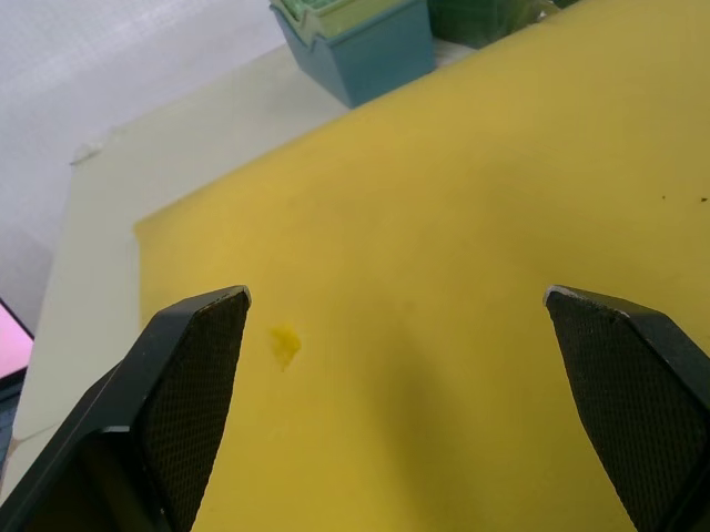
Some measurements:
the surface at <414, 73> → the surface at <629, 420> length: 345 mm
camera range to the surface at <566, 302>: 92 mm
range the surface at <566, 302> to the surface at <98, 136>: 677 mm
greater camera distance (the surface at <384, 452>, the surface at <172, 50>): the surface at <172, 50>
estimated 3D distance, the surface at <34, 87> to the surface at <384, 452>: 681 mm
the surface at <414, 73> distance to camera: 365 mm
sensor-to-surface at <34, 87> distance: 578 mm
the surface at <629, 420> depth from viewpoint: 71 mm
